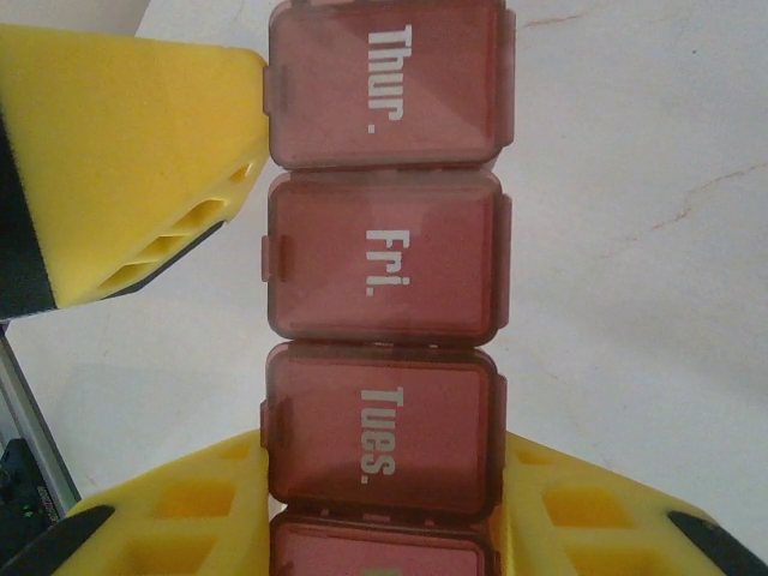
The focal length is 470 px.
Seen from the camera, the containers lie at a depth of 7.5 cm.
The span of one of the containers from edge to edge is 2.7 cm.
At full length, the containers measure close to 4.1 cm.
